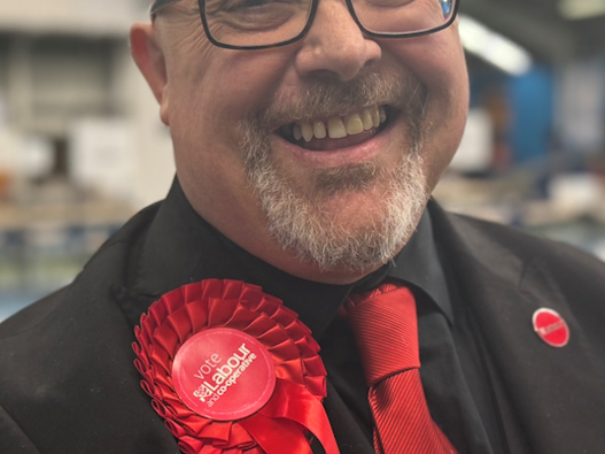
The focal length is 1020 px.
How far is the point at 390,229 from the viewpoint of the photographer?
0.97 metres

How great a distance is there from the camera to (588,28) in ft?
90.6

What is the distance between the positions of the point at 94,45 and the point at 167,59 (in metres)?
22.4

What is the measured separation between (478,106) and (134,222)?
99.0ft

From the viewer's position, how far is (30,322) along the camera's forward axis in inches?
39.2

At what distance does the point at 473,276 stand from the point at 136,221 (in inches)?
15.3

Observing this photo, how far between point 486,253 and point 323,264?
334mm

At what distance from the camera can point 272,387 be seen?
0.91 m

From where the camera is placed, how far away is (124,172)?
10.8 m

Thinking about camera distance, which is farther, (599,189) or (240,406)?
(599,189)

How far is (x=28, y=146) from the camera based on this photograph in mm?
18372

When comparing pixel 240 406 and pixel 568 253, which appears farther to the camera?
pixel 568 253

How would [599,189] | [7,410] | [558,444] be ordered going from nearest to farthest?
[7,410] < [558,444] < [599,189]

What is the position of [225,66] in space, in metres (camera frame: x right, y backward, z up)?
(-0.07, -0.94, 0.15)

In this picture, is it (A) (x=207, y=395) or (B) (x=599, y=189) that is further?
(B) (x=599, y=189)

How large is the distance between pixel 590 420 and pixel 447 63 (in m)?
0.41

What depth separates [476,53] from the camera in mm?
28862

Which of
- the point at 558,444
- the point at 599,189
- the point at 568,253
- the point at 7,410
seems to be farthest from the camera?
the point at 599,189

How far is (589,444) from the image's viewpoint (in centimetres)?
107

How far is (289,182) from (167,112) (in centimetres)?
17

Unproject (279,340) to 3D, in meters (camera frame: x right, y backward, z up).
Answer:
(-0.02, -0.95, -0.11)

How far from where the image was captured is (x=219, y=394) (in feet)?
2.95

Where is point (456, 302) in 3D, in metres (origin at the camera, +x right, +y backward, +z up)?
(0.17, -1.18, -0.09)
